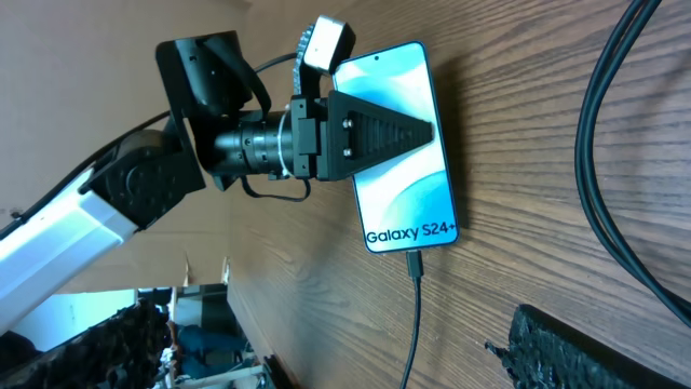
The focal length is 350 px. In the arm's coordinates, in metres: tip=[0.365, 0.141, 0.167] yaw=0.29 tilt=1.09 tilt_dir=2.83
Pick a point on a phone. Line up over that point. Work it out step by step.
Phone: pixel (404, 193)
Where the gripper would land: (619, 274)
Offset right in the picture ≈ -0.121 m
Offset up in the picture ≈ 0.051 m
Picture right, in the arm's axes = (cos(yaw), sin(yaw)) = (cos(0.29), sin(0.29)) = (0.958, 0.286)
Picture up, in the arm's axes = (-sin(yaw), cos(yaw)) = (-0.286, 0.958)
Move = offset right · picture right + offset up · picture up = -0.121 · (0.958, 0.286) + 0.051 · (-0.286, 0.958) = (-0.131, 0.014) m
Target = tip + move = (0.365, 0.141) + (-0.131, 0.014) = (0.234, 0.155) m
Distance to move = √((-0.131)² + 0.014²) = 0.132 m
Lined up already (within 0.02 m)? 0.132 ≥ 0.02, so no
